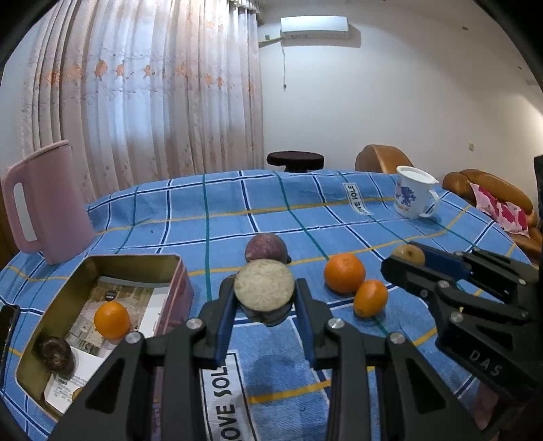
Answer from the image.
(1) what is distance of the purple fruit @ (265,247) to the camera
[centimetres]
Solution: That's 22.4 cm.
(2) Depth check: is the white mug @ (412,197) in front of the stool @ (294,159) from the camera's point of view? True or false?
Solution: True
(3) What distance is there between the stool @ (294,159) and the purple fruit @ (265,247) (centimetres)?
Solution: Straight line: 191.2 cm.
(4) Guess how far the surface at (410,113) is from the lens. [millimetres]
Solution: Roughly 1755 mm.
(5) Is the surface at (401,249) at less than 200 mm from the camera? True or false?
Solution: True
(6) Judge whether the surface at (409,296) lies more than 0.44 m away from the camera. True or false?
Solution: False
